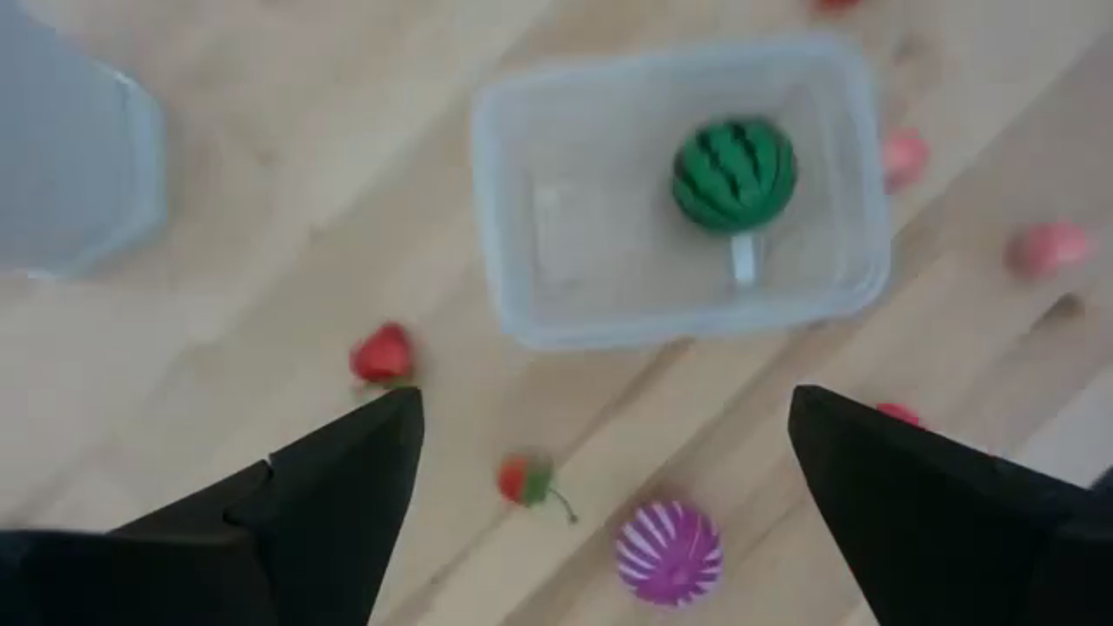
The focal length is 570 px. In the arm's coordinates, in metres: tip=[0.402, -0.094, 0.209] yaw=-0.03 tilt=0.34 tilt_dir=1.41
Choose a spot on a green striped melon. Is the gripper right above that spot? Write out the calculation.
Green striped melon: pixel (736, 171)
Going straight down, the gripper lands at: (563, 348)
Error right in the image ≈ 0.080 m
Error up in the image ≈ 0.087 m
Image right, in the arm's axes = (cos(yaw), sin(yaw)) = (cos(-0.03), sin(-0.03)) = (1.000, -0.030)
Image up, in the arm's axes = (-sin(yaw), cos(yaw)) = (0.030, 1.000)
Move = error right × image right + error up × image up = 0.080 × (1.000, -0.030) + 0.087 × (0.030, 1.000) = (0.083, 0.085) m
Goal = tip + move = (0.402, -0.094) + (0.083, 0.085) = (0.485, -0.009) m
Length of the move = √(0.083² + 0.085²) = 0.119 m
Lined up (within 0.02 m)? 0.119 ≥ 0.02, so no
